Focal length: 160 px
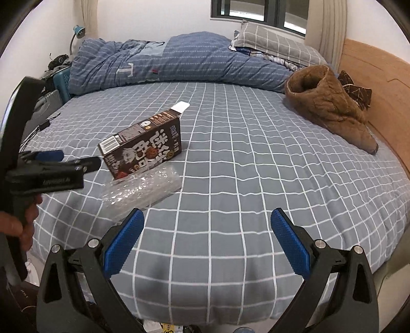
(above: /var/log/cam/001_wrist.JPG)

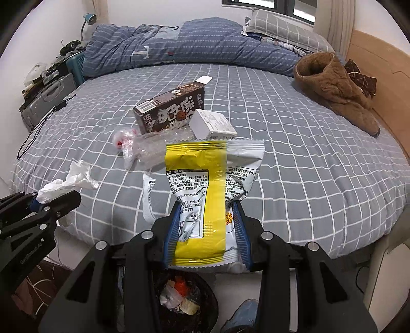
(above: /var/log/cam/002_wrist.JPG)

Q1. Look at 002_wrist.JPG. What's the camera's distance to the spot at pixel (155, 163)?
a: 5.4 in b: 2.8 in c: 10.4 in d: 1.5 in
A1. c

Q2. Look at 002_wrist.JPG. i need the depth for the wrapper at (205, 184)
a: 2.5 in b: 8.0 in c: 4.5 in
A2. c

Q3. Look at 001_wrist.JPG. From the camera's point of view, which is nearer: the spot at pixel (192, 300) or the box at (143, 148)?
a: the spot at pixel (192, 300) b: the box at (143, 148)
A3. a

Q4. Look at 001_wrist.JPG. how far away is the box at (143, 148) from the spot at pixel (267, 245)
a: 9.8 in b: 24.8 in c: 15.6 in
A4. a

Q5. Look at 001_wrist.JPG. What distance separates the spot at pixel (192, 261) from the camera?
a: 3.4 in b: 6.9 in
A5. b

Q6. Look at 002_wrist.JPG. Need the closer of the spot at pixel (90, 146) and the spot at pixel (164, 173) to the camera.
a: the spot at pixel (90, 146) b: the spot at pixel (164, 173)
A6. b

